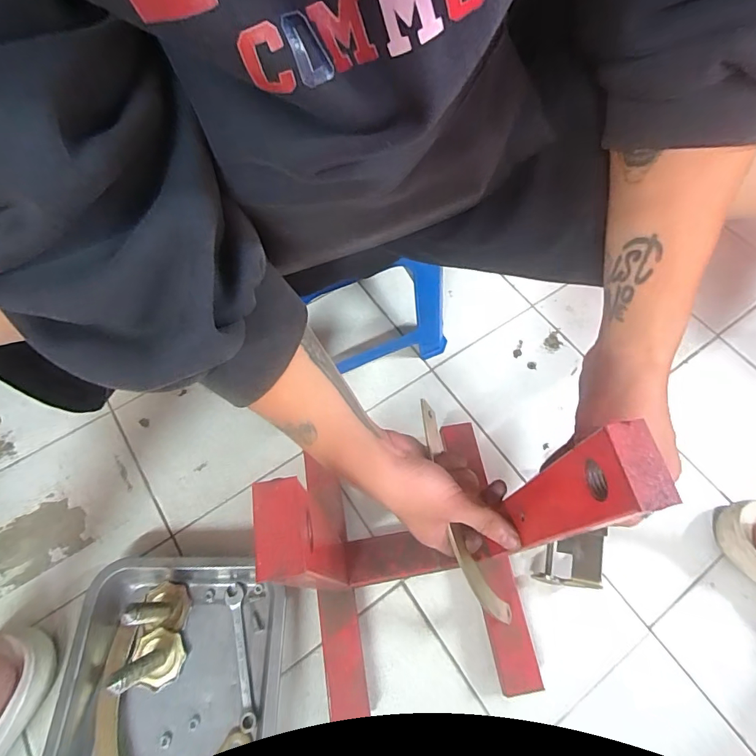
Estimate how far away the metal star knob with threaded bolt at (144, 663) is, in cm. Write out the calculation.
Edge pixels: (163, 628), (115, 695)
True size across the line of sight ≈ 8.2 cm
Size in pixels = √((163 − 115)² + (695 − 628)²) = 82 px
Focal length ≈ 450 px
Distance = focal length × true size ÷ size in pixels = 450 × 8.2 ÷ 82 = 45.0 cm
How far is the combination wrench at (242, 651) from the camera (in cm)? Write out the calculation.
Edge pixels: (233, 582), (247, 733)
True size across the line of sight ≈ 16.5 cm
Size in pixels = √((247 − 233)² + (733 − 582)²) = 152 px
Distance = focal length × true size ÷ size in pixels = 450 × 16.5 ÷ 152 = 48.8 cm
